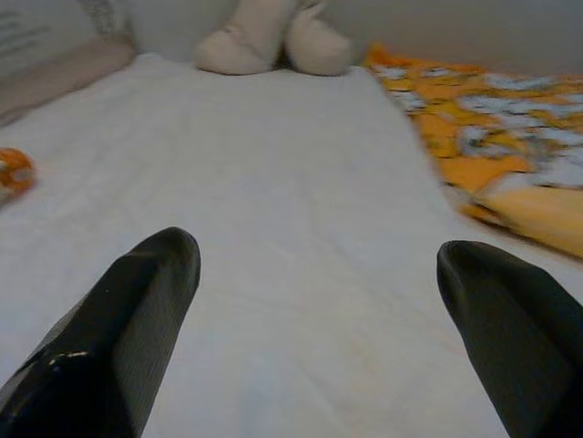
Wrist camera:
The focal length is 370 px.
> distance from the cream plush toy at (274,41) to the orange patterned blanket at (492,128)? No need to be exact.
Approx. 25 in.
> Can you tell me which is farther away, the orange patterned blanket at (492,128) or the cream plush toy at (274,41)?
The cream plush toy.
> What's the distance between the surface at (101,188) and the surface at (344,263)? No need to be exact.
Approx. 13 in.
